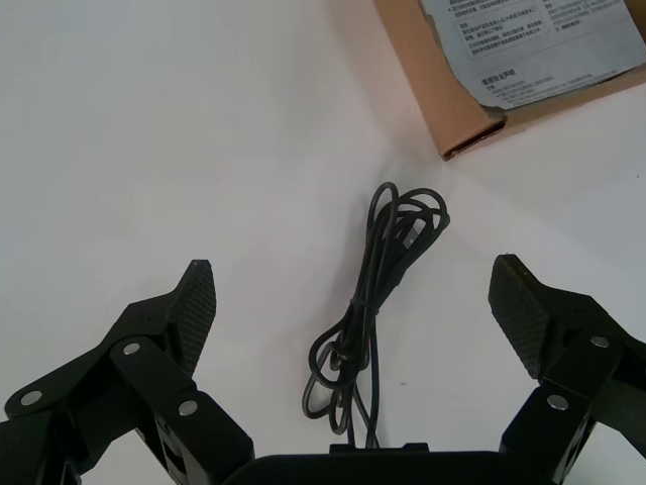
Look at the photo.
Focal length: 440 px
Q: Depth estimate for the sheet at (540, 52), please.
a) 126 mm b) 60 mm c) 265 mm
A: c
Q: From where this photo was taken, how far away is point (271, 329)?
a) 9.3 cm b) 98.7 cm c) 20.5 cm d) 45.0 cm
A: c
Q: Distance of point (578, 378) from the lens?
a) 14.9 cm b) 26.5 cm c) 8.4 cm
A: c
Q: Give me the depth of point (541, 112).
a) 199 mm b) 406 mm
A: a
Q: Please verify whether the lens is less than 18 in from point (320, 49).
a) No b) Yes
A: b
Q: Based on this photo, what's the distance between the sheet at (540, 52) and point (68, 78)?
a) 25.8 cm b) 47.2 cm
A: a
